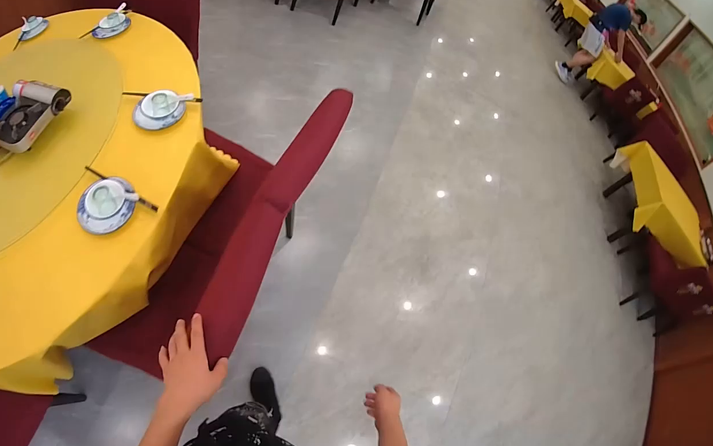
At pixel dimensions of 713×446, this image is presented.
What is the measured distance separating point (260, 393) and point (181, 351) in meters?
0.966

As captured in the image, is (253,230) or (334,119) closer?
(253,230)

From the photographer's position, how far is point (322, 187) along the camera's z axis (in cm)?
185.6

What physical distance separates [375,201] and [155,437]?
1.653 meters

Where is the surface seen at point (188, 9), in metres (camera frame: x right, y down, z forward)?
(-0.705, -1.007, 1.278)

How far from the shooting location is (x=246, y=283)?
1.913 ft

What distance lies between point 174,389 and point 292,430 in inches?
41.80

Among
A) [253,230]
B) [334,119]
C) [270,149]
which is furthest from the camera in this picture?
[270,149]

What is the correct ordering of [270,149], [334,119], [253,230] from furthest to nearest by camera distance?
1. [270,149]
2. [334,119]
3. [253,230]

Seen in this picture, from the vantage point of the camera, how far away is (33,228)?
652 millimetres

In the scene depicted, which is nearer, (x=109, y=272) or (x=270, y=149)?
(x=109, y=272)

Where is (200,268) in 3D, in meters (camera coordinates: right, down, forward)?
(-0.486, 0.138, 1.034)

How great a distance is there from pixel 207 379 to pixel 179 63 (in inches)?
39.52

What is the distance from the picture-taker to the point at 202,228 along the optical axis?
1082mm

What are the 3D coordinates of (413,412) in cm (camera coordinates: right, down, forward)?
(30.7, 90.3, 154.1)

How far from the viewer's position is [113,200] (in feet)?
2.319

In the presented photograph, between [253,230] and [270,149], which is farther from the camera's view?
[270,149]

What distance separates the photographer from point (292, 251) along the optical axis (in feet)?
5.328

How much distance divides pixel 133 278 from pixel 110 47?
0.942m

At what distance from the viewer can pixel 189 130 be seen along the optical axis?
893mm

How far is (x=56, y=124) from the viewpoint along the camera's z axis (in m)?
0.746

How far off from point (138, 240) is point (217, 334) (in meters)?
0.379

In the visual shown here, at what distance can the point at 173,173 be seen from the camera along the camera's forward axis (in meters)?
0.818
